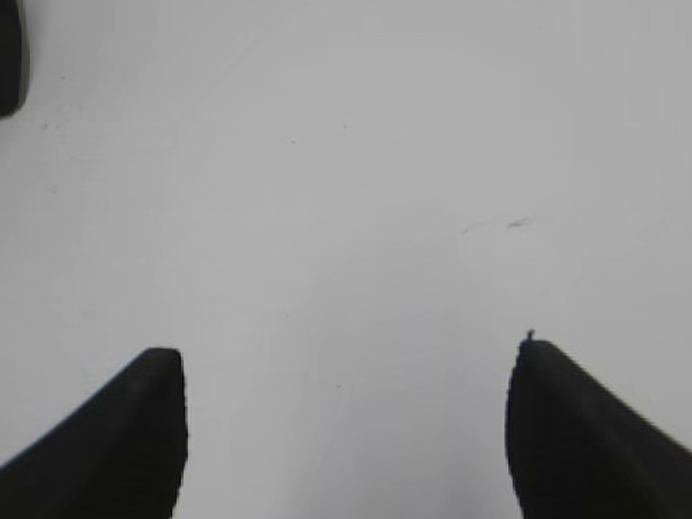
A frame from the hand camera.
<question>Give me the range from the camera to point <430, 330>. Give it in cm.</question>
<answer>Approximately 36.9 cm.</answer>
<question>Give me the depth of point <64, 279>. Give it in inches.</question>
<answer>Approximately 15.2 in.</answer>
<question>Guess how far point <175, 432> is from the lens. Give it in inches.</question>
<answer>Approximately 4.4 in.</answer>
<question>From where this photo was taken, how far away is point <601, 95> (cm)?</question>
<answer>Approximately 46.2 cm.</answer>
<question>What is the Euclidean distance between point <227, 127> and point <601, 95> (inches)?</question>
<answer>Approximately 9.7 in.</answer>
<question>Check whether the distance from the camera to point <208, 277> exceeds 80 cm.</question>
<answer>No.</answer>
